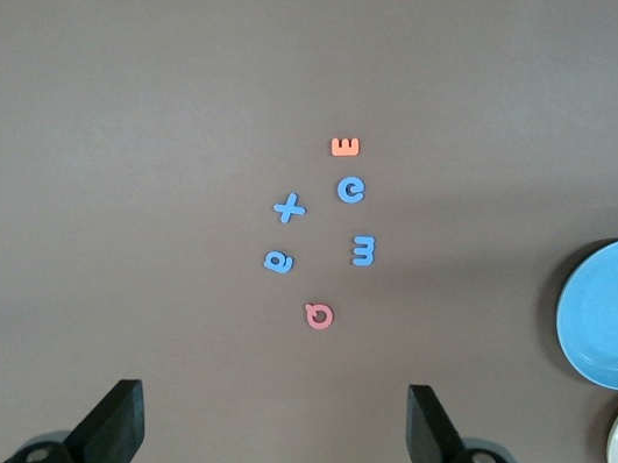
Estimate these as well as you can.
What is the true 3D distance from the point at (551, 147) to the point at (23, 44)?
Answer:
roughly 65.0 cm
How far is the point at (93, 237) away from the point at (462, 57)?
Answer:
Estimated: 50.6 cm.
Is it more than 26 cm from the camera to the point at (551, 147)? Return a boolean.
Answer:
true
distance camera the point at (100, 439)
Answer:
11.8 cm from the camera.
